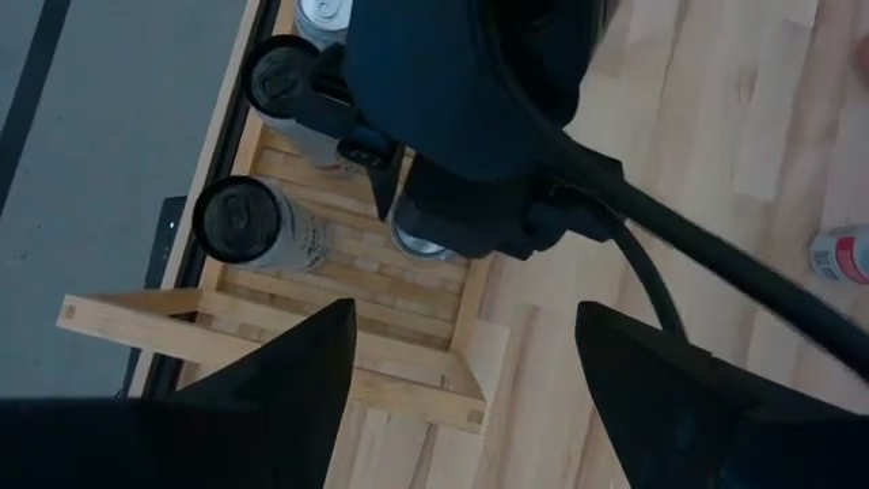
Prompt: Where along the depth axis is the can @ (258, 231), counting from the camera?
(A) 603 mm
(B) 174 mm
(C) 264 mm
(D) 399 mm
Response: C

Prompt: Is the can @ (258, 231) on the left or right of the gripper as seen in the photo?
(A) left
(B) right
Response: A

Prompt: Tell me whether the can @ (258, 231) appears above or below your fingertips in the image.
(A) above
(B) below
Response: A

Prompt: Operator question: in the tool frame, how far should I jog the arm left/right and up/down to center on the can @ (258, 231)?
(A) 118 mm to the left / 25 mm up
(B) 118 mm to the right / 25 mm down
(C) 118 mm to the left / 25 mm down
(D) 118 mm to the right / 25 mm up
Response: C

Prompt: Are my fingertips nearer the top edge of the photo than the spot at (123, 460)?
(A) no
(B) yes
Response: B

